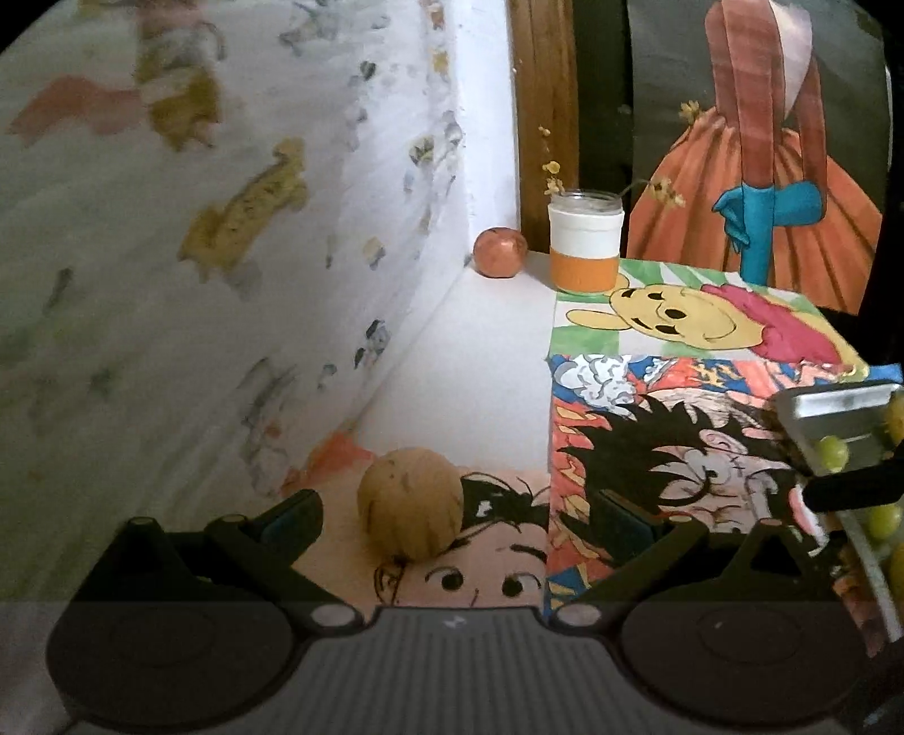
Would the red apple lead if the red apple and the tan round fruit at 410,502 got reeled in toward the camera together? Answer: no
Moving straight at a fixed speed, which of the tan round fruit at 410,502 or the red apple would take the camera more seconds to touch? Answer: the red apple
